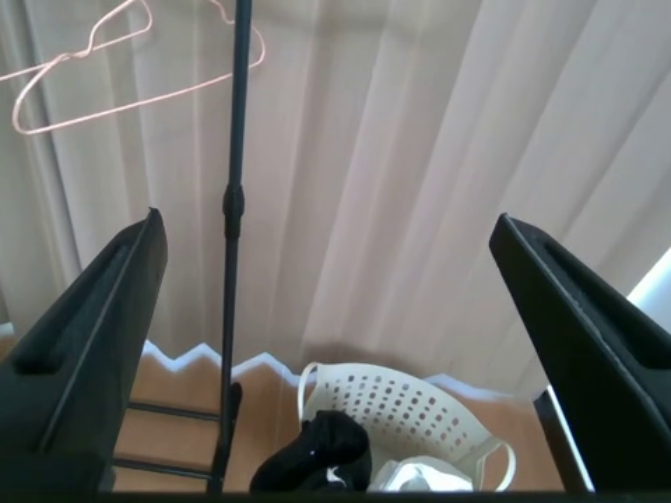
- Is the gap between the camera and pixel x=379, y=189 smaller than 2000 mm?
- Yes
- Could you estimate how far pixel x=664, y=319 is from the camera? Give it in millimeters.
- 1149 mm from the camera.
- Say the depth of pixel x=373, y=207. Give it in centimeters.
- The camera is 109.9 cm from pixel x=373, y=207.
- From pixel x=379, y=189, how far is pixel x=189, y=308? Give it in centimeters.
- Somewhere around 66.9 cm.
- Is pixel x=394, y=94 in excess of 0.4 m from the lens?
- Yes
